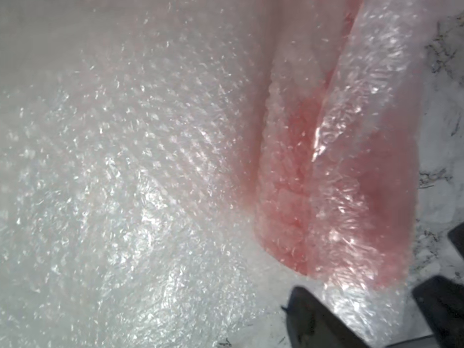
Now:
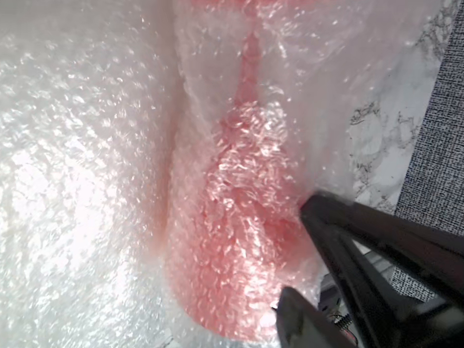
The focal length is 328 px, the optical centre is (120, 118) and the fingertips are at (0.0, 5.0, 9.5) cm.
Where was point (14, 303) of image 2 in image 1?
[86, 283]
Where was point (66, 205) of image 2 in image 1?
[135, 205]
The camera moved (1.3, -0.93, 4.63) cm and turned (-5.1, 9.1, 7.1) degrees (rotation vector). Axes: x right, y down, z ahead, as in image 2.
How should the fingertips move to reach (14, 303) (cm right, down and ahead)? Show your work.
In image 1: (86, 283)
Lens distortion: small
With the camera's turn undone = (86, 283) rotated by (5.1, -9.1, -7.1) degrees = (53, 257)
Disparity in y = 257 − 303 = -46 px
Pixels from centre = 257 − 118 = 139 px
Depth = (focal length × move down − pixels from centre × move ahead) ÷ disparity = (328 × (-0.93) − 139 × 4.63) ÷ (-46) = (-305.04 − 643.57) ÷ (-46) = -948.61 ÷ (-46) = 20.6 cm
Right of the camera ≈ -6.7 cm
Down from the camera ≈ 10.9 cm
From the fingertips = (right, down, depth) − fingertips = (-6.7, 10.9, 20.6) − (0.0, 5.0, 9.5) = (-6.7, 5.9, 11.1) cm
If I closed now, would that point be between the fingertips? no
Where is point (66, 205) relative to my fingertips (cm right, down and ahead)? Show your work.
In image 1: (135, 205)
Lens distortion: small
With the camera's turn undone = (135, 205) rotated by (5.1, -9.1, -7.1) degrees = (92, 175)
Disparity in y = 175 − 205 = -30 px
Pixels from centre = 175 − 118 = 57 px
Depth = (focal length × move down − pixels from centre × move ahead) ÷ disparity = (328 × (-0.93) − 57 × 4.63) ÷ (-30) = (-305.04 − 263.91) ÷ (-30) = -568.95 ÷ (-30) = 19.0 cm
Right of the camera ≈ -3.1 cm
Down from the camera ≈ 4.7 cm
From the fingertips = (right, down, depth) − fingertips = (-3.1, 4.7, 19.0) − (0.0, 5.0, 9.5) = (-3.1, -0.3, 9.5) cm
If I closed now, would that point be between the fingertips? no
